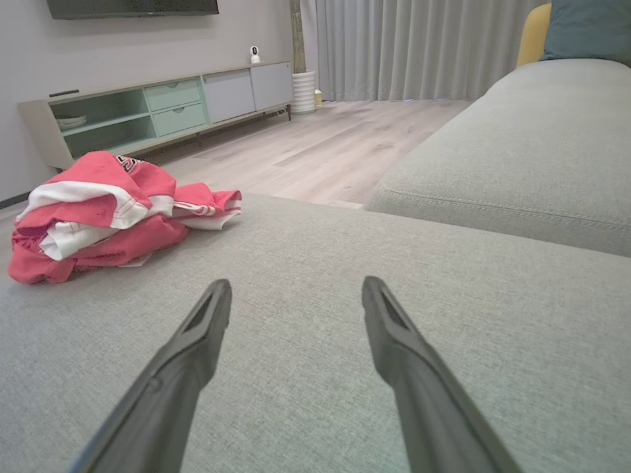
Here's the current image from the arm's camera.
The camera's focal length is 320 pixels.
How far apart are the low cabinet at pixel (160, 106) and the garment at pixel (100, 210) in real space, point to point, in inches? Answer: Approximately 82.1 in
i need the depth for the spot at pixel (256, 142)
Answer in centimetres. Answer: Approximately 244.6 cm
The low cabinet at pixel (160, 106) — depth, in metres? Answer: Approximately 2.029 m
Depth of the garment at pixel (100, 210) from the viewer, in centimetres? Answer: Approximately 27.3 cm
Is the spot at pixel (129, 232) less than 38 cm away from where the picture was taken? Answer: Yes
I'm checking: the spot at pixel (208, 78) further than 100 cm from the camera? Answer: Yes
